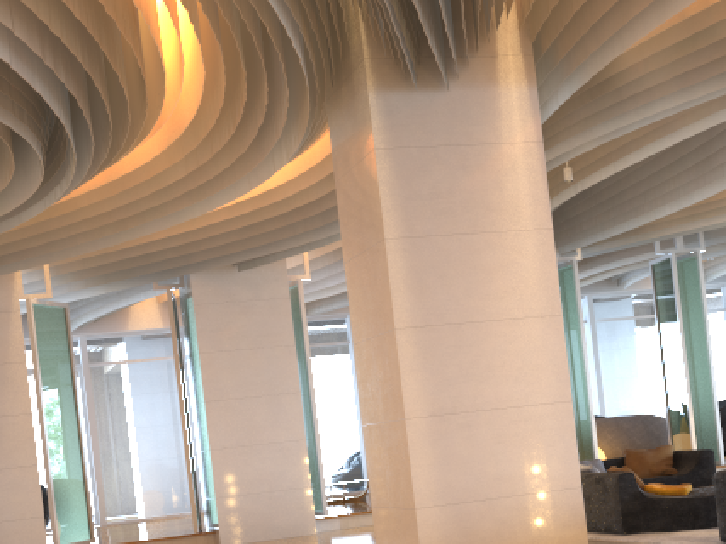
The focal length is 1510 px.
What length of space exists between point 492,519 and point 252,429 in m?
9.63

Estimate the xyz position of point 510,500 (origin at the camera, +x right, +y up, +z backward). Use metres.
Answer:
(1.03, -1.61, -10.50)

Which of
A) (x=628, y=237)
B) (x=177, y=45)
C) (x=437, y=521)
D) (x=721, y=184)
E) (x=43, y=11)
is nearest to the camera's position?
(x=43, y=11)

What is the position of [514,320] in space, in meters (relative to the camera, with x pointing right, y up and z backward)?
(1.07, -0.34, -10.68)

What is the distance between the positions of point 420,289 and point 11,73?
10.0 feet

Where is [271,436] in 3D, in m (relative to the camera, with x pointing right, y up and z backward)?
(-1.19, -2.14, -19.85)

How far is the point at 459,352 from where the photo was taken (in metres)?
10.6

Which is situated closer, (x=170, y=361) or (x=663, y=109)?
(x=663, y=109)

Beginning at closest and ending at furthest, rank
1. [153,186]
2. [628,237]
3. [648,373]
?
[153,186], [628,237], [648,373]

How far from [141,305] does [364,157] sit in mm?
16484

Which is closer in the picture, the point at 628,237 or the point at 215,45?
the point at 215,45

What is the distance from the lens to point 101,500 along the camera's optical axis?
26.5m

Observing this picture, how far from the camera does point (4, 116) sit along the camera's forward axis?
10.6 meters

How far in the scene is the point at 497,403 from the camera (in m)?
10.6

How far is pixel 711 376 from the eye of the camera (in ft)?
71.4

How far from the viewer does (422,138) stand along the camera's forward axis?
10702 mm

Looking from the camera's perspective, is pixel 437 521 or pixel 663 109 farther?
pixel 663 109

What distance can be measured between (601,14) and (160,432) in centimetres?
1867

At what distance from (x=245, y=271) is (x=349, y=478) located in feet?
28.6

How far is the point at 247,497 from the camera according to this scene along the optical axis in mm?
19667

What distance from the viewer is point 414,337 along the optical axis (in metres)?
10.5

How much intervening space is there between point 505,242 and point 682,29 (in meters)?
2.14

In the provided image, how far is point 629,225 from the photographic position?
64.2 feet
